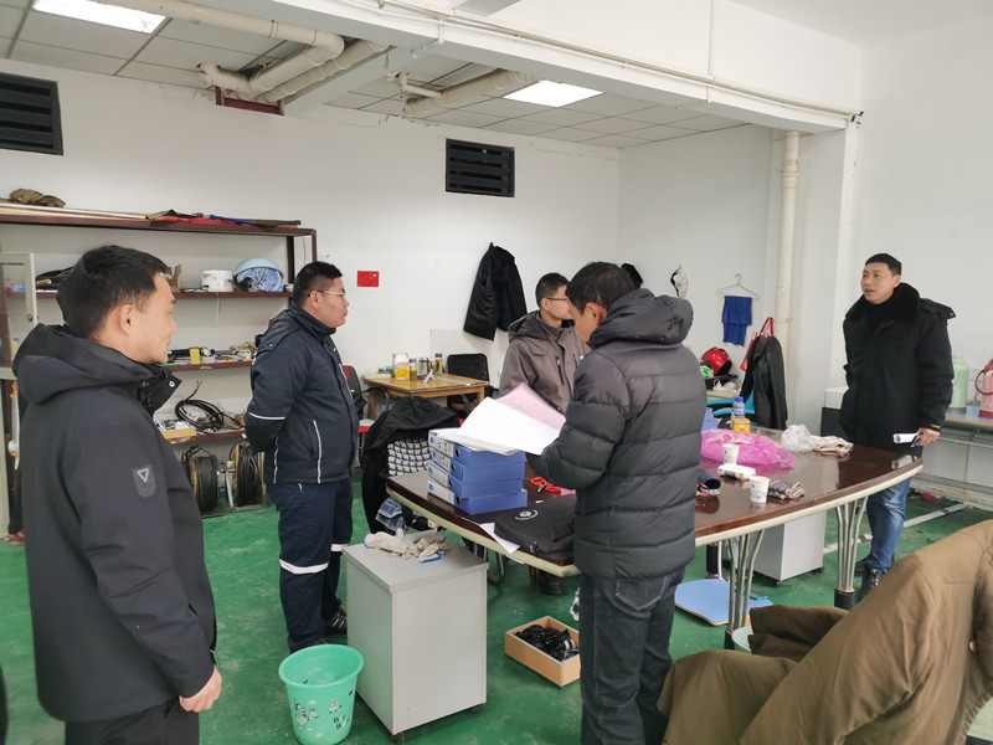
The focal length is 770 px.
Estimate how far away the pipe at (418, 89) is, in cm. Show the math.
Edge pixels: (396, 74), (438, 97)
Physical span ≈ 33.0 cm
Span in pixels = √((438 - 396)² + (97 - 74)²) = 48 px
Distance = focal length × physical span / span in pixels = 770 × 33.0 / 48 = 529.4 cm
